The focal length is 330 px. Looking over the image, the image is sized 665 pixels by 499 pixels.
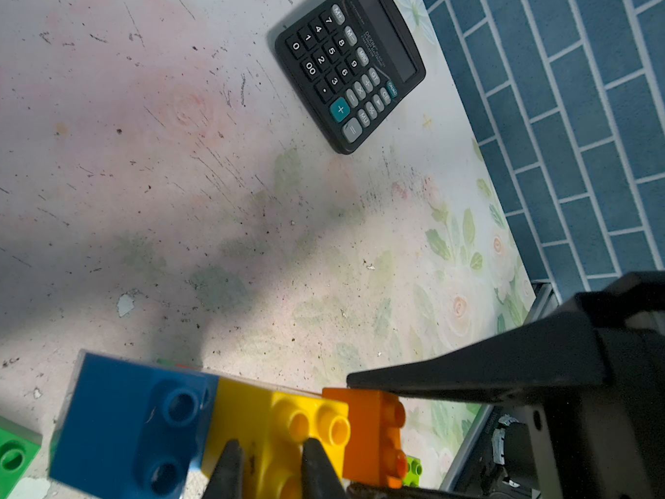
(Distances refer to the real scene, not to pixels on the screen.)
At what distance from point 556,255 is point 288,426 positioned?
2.124 feet

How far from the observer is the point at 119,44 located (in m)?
0.20

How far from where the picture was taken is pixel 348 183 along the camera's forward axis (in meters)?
0.33

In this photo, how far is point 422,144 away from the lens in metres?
0.44

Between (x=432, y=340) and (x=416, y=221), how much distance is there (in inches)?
4.92

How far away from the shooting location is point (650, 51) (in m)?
0.47

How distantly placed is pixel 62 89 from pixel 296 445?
22.6cm

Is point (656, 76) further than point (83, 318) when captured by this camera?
Yes

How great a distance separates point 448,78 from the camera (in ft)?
1.72

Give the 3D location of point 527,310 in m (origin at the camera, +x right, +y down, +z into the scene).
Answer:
(0.291, 0.090, 0.568)

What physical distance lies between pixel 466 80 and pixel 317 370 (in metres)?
0.52

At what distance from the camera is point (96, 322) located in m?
0.17

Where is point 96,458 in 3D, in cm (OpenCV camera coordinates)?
(-6.3, 5.3, 7.6)

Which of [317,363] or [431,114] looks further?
[431,114]

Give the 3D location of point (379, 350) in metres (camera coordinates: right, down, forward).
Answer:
(0.041, 0.091, 0.323)

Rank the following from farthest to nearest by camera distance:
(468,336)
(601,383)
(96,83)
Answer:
(468,336)
(96,83)
(601,383)

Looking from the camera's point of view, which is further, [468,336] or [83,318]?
[468,336]

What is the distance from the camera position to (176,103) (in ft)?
0.73

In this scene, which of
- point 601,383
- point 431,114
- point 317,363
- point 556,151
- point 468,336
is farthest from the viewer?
point 556,151

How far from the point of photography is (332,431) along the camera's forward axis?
4.06 inches

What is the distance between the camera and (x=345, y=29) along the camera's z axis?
332mm

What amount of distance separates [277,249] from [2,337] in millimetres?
179

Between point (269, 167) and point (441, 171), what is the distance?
0.27m
